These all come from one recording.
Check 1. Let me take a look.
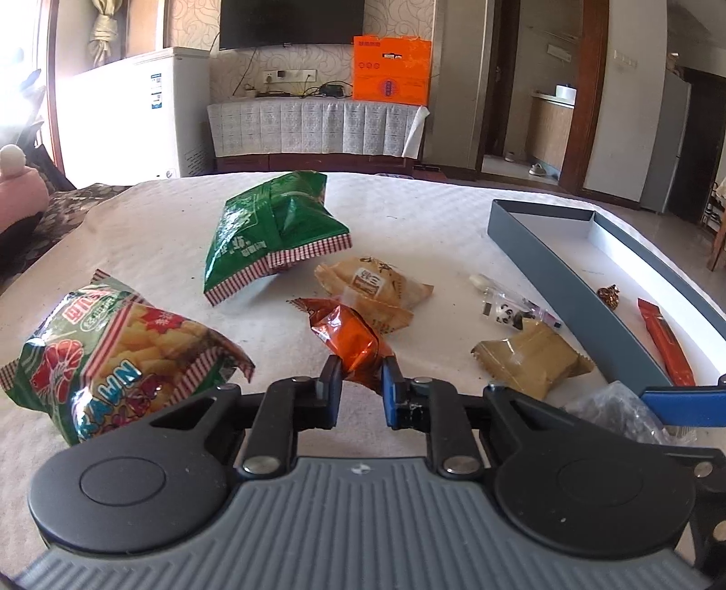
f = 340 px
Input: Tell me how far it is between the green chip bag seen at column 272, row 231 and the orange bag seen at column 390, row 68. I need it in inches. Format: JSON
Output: {"estimate_in": 67.9}
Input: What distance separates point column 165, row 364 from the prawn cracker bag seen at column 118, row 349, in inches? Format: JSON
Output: {"estimate_in": 0.9}
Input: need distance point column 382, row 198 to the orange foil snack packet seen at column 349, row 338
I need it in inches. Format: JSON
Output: {"estimate_in": 12.7}
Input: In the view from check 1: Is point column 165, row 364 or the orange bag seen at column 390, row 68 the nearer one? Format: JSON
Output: {"estimate": "point column 165, row 364"}
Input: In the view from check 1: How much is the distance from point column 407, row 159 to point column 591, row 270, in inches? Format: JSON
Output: {"estimate_in": 66.3}
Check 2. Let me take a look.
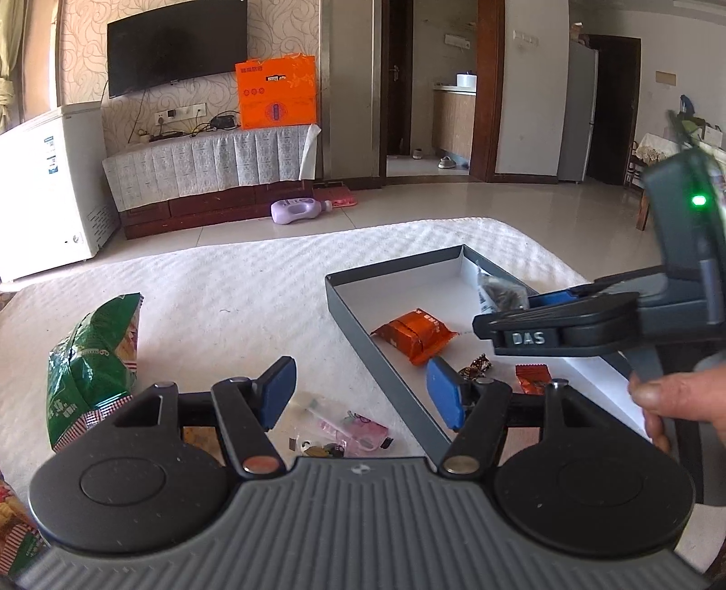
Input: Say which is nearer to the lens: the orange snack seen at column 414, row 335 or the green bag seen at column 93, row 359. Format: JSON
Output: {"estimate": "green bag"}
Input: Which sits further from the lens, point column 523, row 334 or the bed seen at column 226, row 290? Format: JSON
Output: {"estimate": "bed seen at column 226, row 290"}
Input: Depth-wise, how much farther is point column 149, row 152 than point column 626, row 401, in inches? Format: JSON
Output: {"estimate_in": 48.6}
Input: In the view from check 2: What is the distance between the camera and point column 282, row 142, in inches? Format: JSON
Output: {"estimate_in": 64.7}
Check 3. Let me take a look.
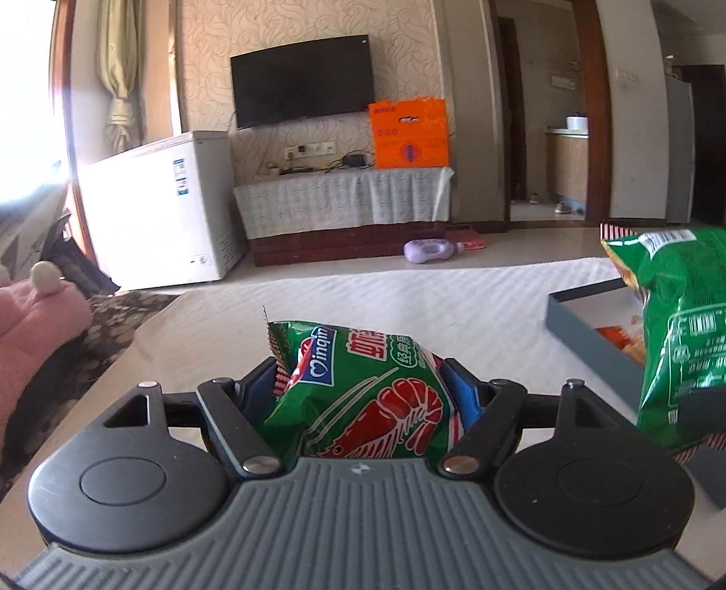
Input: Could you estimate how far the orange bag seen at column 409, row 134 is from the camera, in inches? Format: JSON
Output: {"estimate_in": 65.9}
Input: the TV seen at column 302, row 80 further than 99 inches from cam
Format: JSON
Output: {"estimate": false}
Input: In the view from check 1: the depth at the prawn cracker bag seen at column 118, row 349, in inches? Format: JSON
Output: {"estimate_in": 4.4}
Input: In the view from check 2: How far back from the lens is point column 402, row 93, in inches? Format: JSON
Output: {"estimate_in": 127.4}
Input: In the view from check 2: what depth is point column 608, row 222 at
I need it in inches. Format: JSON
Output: {"estimate_in": 82.3}
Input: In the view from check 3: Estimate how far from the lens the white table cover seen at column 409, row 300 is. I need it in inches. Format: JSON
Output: {"estimate_in": 17.7}
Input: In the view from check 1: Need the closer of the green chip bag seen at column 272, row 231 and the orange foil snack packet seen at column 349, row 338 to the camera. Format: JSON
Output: {"estimate": "orange foil snack packet"}
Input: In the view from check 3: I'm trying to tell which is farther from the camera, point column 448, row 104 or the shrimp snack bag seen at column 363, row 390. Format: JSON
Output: {"estimate": "point column 448, row 104"}
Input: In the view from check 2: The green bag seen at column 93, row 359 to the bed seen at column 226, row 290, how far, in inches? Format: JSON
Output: {"estimate_in": 8.1}
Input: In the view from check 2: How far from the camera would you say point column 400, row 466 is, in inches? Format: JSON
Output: {"estimate_in": 2.4}
